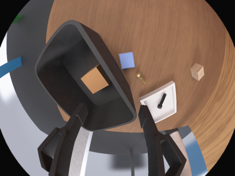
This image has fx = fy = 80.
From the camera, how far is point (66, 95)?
approximately 137mm
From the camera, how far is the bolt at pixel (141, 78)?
approximately 171mm
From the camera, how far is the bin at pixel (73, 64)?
approximately 160mm
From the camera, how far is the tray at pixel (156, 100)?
approximately 210mm
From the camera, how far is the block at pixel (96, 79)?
approximately 136mm
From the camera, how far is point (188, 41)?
approximately 119mm
